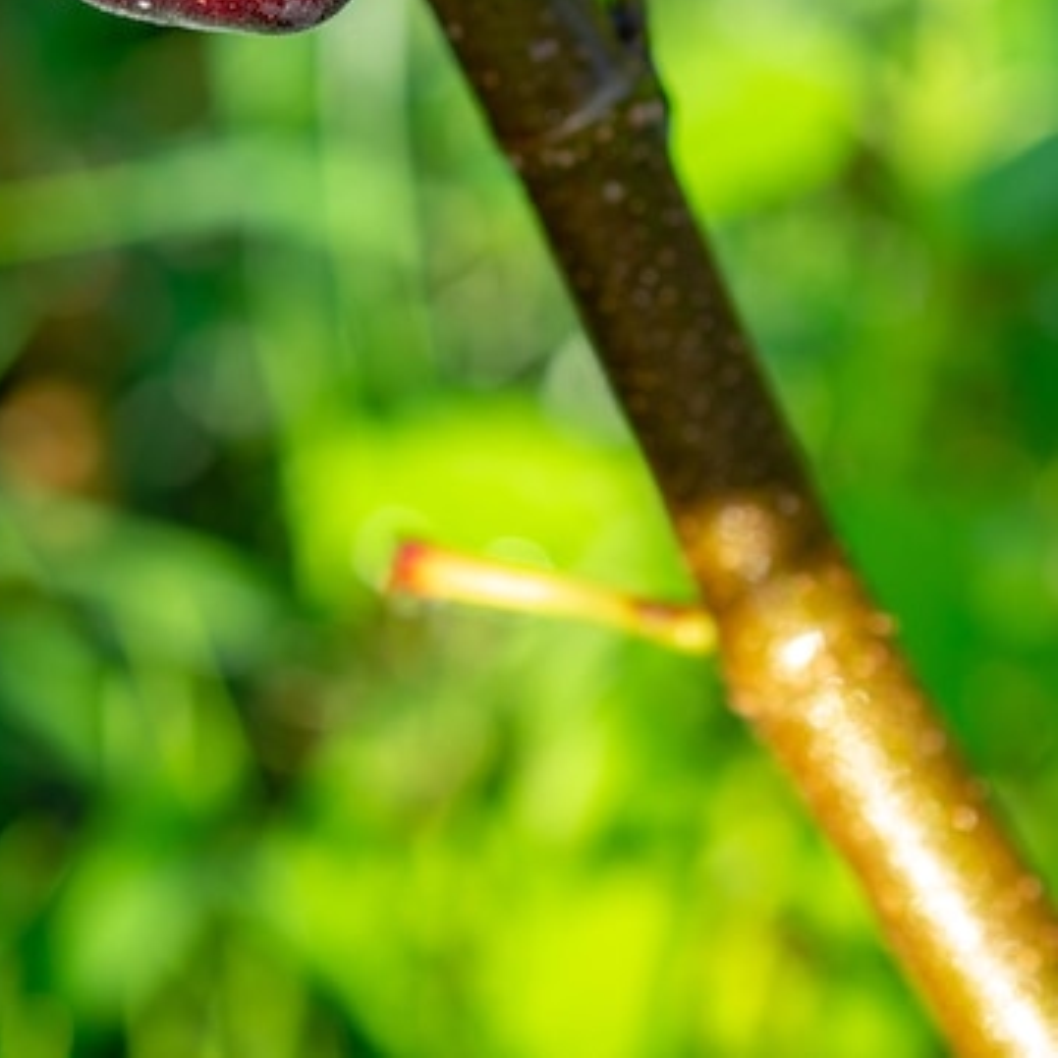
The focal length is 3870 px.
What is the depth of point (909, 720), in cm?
40.3
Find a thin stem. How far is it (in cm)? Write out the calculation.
Position in the image: (543, 596)
Opposite edges: (393, 564), (714, 632)
Span in pixels = √((714 − 393)² + (632 − 564)²) = 328 px
Actual span ≈ 3.5 cm
Depth = focal length × actual span / span in pixels = 3870 × 3.5 / 328 = 41.3 cm
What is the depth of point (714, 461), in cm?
40.5
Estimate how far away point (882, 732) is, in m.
0.401
